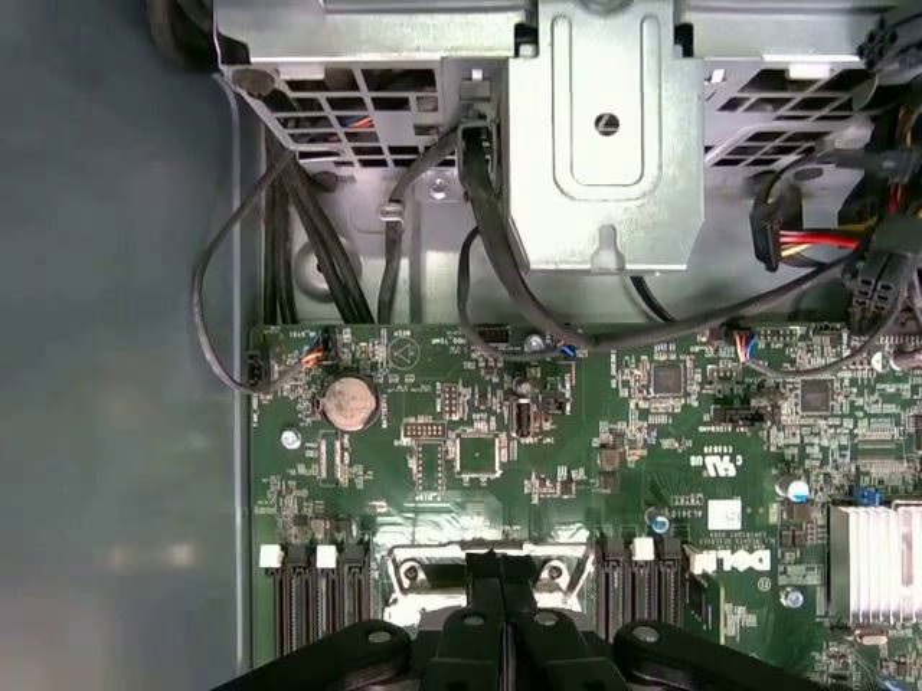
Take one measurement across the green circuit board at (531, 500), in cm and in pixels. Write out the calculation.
Actual span: about 22.5 cm
Endpoints: (251, 489), (827, 512)
Apparent span = sqrt((827 - 251)^2 + (512 - 489)^2) = 576 px
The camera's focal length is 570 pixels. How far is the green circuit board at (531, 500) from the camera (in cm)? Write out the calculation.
Distance = focal length * actual span / apparent span = 570 * 22.5 / 576 = 22.3 cm
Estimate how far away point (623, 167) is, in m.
0.139
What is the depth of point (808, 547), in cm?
22.1
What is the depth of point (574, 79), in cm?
13.9
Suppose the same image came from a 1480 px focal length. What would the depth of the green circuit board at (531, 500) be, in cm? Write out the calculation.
Distance = focal length * actual span / apparent span = 1480 * 22.5 / 576 = 57.8 cm
